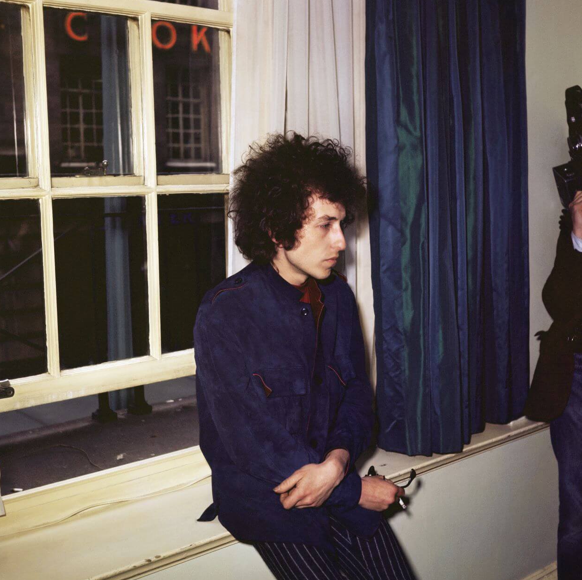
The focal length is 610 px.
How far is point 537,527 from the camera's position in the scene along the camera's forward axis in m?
2.22

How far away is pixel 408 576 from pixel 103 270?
600cm

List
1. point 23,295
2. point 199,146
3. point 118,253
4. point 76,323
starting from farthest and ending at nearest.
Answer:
1. point 199,146
2. point 23,295
3. point 76,323
4. point 118,253

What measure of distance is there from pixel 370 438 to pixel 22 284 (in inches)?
367

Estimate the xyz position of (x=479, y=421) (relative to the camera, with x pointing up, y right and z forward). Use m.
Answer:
(-0.42, 0.60, 1.94)

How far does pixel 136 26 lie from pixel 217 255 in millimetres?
7208

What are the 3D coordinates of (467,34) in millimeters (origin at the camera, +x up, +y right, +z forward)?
(745, 515, 1771)

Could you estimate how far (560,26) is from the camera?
7.04 ft

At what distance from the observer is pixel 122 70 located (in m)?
2.83

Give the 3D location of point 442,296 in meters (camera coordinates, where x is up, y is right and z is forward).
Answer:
(-0.02, 0.44, 1.74)

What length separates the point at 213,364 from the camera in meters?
1.26

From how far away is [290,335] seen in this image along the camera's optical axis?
135 centimetres

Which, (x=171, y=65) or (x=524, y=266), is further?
(x=171, y=65)

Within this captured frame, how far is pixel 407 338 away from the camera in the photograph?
170 centimetres

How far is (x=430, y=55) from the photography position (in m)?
1.65

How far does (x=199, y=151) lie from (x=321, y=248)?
39.1 feet

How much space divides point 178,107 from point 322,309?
12.4 meters

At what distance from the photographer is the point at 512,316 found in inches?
78.3

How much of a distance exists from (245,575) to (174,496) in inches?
10.3

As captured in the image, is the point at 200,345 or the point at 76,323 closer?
the point at 200,345

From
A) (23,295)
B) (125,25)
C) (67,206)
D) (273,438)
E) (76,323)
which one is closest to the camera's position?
(273,438)

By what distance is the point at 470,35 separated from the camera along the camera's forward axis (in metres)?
1.76

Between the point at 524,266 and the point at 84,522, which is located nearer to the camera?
the point at 84,522
